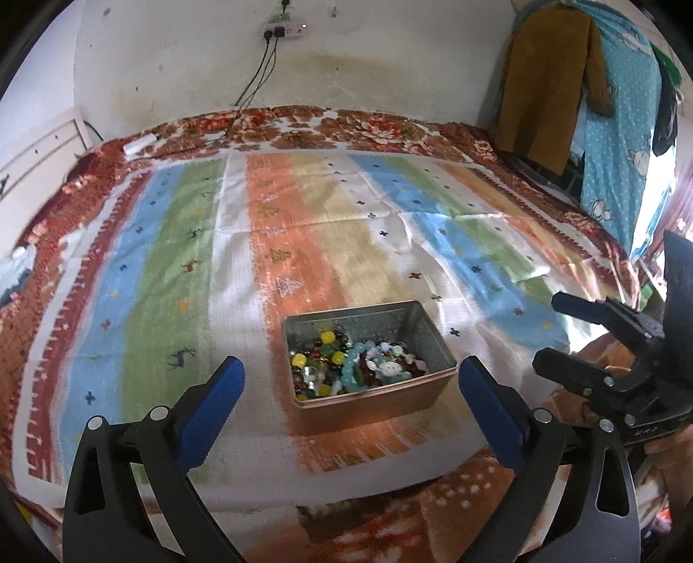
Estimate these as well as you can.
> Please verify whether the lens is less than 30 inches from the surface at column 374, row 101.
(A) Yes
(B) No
(B)
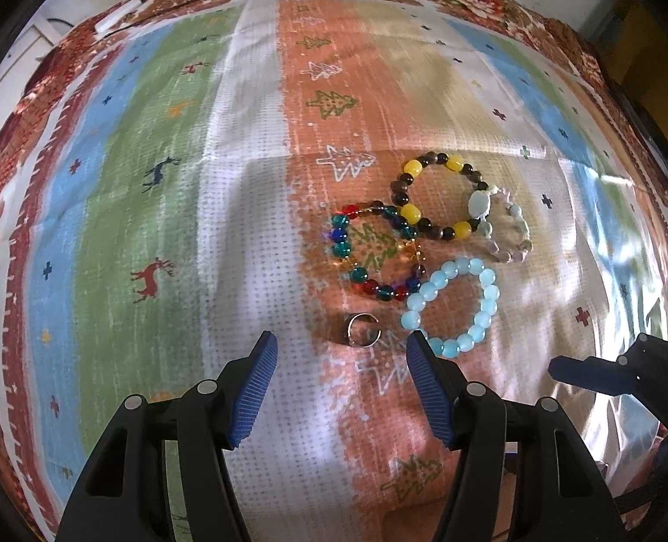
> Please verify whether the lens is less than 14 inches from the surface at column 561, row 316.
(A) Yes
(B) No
(A)
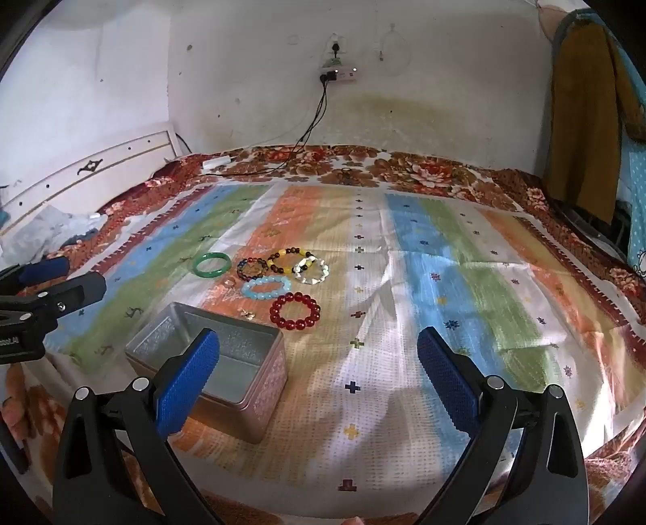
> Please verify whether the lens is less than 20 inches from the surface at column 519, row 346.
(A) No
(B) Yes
(B)
